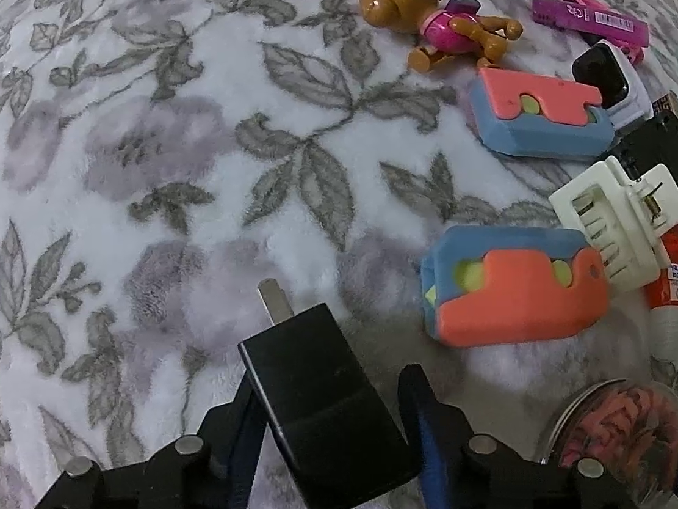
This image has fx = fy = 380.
Looking from the camera, where would a wedge on the white clip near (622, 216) stop it from drifting sideways into the black plug charger, left or right?
left
In this frame rotated by 180 degrees, is the black plug charger to the right or left of the white clip?
right
With image rows numbered from the top starting at zero, is the row number of the black plug charger smaller than that of the white clip?
no
Measuring in pixels up from the bottom edge of the photo, is the black plug charger at a greater height than the white clip?
no
